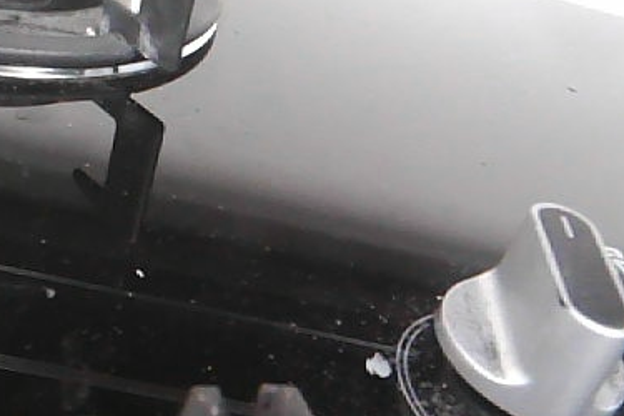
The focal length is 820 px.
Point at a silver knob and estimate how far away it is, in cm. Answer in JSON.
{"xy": [538, 330], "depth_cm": 16.6}
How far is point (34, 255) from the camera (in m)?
0.190
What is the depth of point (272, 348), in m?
0.184
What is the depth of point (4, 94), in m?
0.243
